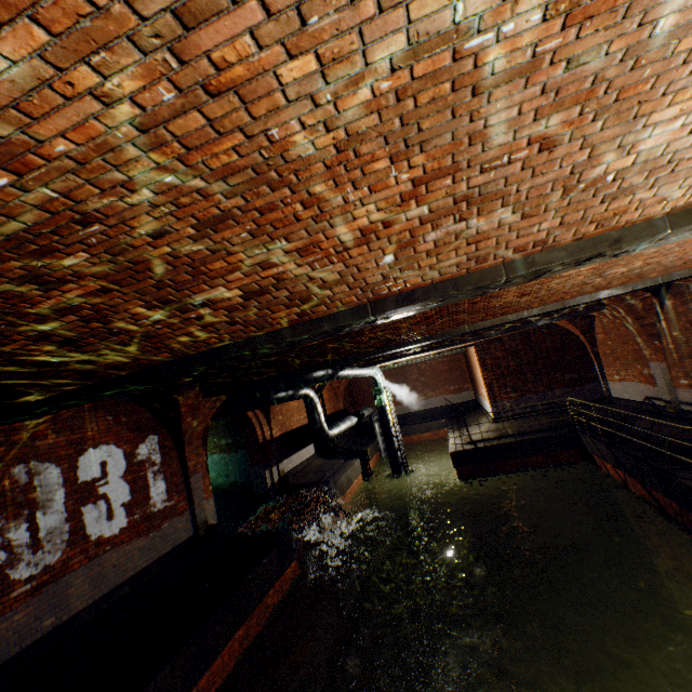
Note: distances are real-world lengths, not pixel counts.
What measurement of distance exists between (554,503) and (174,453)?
46.6ft

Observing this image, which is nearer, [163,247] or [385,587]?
[163,247]

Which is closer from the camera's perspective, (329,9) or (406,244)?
(329,9)

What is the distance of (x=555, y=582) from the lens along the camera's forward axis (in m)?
12.6

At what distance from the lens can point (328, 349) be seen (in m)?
7.94

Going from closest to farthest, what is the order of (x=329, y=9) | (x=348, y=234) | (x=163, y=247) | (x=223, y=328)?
(x=329, y=9), (x=163, y=247), (x=348, y=234), (x=223, y=328)

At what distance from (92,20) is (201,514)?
36.4 ft

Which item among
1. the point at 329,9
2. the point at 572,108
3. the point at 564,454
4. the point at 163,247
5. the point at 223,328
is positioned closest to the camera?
the point at 329,9

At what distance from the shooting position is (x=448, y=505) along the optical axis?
2181cm

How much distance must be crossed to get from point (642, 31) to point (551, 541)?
55.7ft

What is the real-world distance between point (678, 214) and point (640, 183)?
755 mm

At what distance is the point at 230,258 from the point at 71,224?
88 centimetres

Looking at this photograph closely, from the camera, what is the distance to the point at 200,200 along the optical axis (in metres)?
1.78

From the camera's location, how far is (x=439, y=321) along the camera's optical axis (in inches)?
291

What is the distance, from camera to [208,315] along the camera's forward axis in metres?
3.14

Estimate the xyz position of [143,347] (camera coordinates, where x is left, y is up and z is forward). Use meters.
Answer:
(2.09, -0.02, 3.57)

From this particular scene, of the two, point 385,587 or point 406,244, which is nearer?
point 406,244

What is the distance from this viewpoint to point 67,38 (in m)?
0.95

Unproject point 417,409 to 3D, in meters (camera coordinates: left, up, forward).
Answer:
(-5.71, -5.02, 27.47)

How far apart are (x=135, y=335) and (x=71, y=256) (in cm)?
140

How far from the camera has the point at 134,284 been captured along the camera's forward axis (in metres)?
2.49

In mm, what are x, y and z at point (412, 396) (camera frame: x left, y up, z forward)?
(-5312, -4017, 27641)

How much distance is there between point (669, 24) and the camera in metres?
1.36
